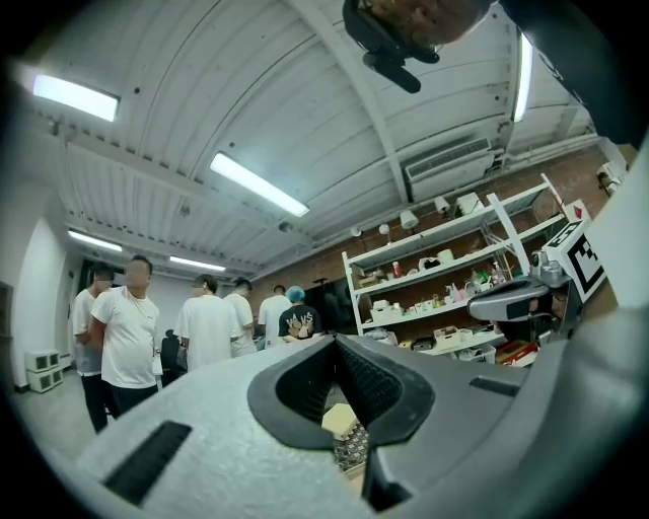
<question>Say the depth of the point at (281,197).</question>
<answer>~1.56 metres</answer>
<question>Looking at this photo, what's the depth of the point at (264,202)?</question>
<answer>~2.05 metres</answer>
<question>Find the depth of the point at (452,321).</question>
<answer>~1.64 metres</answer>
<question>Tell which is farther away: the point at (229,224) or the point at (290,251).</question>
<answer>the point at (290,251)</answer>
<question>which one is more distant the point at (302,247) or the point at (435,228)</question>
<answer>the point at (302,247)</answer>
<question>What's the distance between the point at (281,197) and the point at (452,321)?</question>
<answer>~2.65 metres</answer>
